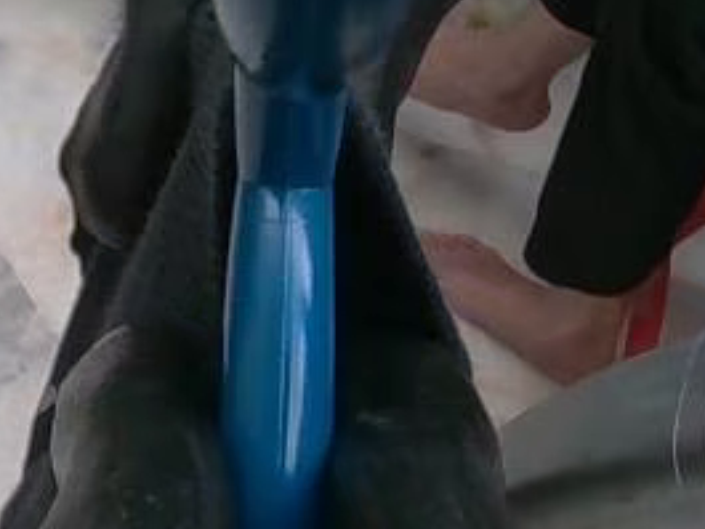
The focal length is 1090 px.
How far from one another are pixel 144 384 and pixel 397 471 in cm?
2.0

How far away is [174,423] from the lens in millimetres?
74

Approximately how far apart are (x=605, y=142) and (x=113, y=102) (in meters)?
0.742

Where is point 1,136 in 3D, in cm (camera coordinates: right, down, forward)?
(-34.2, -12.6, 102.6)

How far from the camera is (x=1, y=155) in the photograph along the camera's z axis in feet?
3.327

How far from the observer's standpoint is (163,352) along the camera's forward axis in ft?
0.275

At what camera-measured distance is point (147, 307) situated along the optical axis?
9.2 cm

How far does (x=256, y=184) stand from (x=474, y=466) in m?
0.025

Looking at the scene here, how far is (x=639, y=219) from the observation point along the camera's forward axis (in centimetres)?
85.9

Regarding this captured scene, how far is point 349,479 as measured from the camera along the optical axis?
0.073 metres

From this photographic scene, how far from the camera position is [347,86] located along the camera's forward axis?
2.94 inches

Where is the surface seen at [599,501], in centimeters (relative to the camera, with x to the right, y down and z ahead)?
(9.2, 9.0, 42.5)

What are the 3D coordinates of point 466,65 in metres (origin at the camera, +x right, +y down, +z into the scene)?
(0.097, -0.175, 0.995)

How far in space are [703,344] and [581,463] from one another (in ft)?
0.208

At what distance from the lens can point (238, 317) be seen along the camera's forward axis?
76 mm

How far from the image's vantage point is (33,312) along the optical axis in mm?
933
